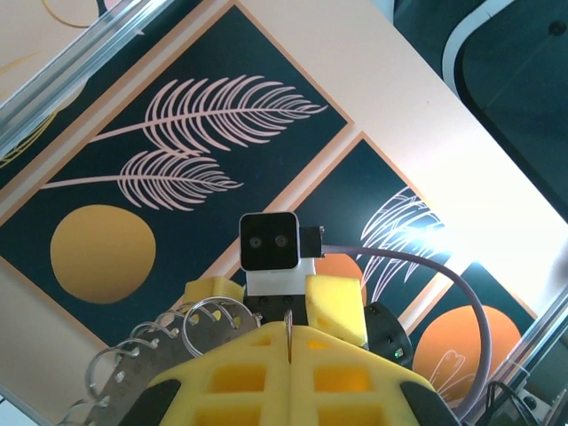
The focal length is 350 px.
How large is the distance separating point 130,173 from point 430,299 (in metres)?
0.638

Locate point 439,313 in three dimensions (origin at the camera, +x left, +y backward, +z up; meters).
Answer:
(-0.327, -0.724, -0.205)

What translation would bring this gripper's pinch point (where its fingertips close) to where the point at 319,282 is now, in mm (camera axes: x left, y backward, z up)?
(-16, -67, 3)

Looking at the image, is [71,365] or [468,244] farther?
[468,244]

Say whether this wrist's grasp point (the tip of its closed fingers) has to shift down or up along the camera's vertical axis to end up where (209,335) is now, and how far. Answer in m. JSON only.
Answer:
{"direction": "down", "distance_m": 0.021}

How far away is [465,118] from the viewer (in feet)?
2.369

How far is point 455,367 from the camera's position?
2.405 ft

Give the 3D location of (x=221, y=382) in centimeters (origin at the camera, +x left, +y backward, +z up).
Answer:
(1.2, -7.1, -3.4)

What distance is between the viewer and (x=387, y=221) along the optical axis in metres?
0.702

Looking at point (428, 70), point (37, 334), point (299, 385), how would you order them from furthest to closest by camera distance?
point (428, 70)
point (37, 334)
point (299, 385)

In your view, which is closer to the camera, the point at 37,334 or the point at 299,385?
the point at 299,385

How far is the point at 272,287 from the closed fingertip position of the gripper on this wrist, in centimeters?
14.0

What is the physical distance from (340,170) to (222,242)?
0.265 m

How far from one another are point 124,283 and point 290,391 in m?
0.644

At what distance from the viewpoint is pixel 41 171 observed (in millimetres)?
606

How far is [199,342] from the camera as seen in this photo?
0.524 ft

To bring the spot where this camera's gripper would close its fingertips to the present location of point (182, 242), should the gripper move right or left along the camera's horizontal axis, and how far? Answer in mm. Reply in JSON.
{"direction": "left", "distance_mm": 185}

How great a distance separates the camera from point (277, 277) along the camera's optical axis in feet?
0.775

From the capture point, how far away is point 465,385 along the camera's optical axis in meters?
0.737

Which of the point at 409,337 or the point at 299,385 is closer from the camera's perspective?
the point at 299,385

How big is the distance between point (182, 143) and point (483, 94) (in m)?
1.882

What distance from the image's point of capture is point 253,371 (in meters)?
0.071

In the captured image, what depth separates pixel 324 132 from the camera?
67.8cm

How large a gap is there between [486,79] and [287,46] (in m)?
1.693

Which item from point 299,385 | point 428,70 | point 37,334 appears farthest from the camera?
point 428,70

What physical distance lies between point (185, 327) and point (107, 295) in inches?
21.57

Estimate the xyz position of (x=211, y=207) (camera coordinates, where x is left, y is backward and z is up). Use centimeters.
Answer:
(13.1, -65.1, 1.4)
